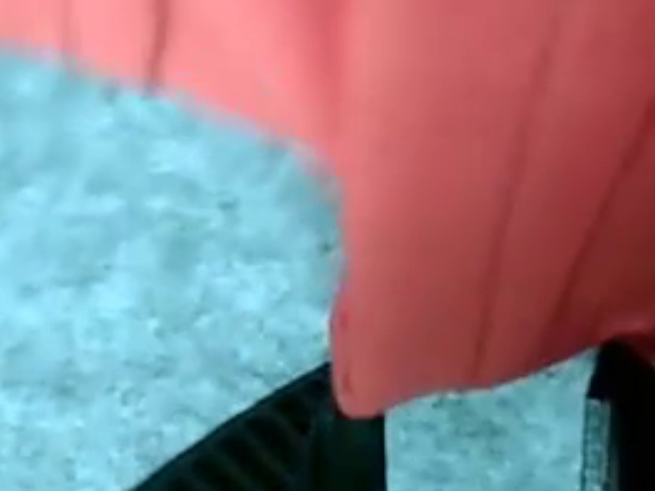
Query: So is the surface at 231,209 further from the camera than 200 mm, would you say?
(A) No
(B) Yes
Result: A
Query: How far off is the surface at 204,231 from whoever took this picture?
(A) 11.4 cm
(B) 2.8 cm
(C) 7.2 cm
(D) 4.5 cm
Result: A
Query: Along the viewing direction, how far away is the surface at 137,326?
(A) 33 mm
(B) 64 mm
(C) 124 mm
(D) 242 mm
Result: C
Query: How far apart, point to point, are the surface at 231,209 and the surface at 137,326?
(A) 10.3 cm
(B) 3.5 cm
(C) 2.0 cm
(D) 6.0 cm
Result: C
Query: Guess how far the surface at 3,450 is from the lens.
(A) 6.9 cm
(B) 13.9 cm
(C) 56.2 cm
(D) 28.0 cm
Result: B
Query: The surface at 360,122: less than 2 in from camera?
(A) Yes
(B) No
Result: B
